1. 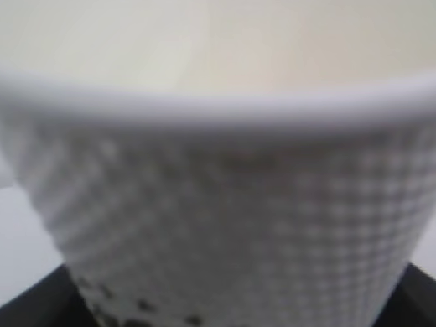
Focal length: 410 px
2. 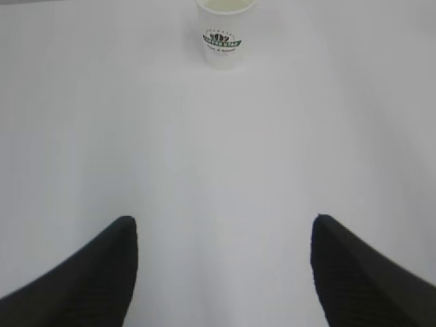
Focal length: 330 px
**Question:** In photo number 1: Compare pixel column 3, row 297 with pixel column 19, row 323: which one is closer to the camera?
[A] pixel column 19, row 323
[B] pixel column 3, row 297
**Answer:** A

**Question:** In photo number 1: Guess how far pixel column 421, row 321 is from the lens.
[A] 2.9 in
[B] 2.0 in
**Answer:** A

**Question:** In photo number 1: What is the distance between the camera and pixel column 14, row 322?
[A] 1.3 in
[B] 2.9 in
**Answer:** B

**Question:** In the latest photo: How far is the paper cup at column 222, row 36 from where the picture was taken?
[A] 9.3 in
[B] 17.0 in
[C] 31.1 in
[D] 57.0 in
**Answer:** B

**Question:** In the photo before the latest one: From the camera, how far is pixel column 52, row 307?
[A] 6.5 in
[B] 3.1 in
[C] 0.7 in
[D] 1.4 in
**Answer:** B

